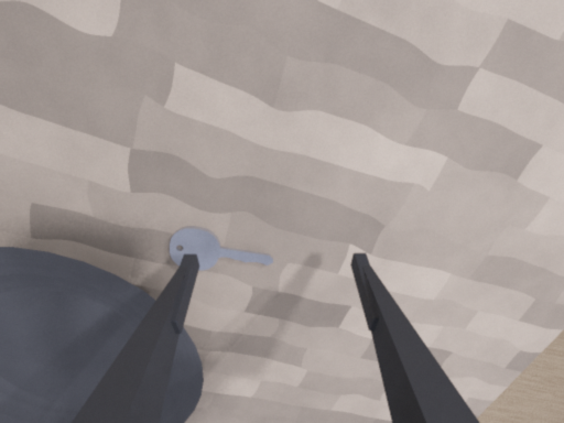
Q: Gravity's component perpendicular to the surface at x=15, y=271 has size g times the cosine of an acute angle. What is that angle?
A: approximately 22 degrees
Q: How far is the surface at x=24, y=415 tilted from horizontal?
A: approximately 23 degrees
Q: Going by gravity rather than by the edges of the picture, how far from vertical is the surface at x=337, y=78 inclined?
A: approximately 90 degrees
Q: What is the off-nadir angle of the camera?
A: approximately 25 degrees
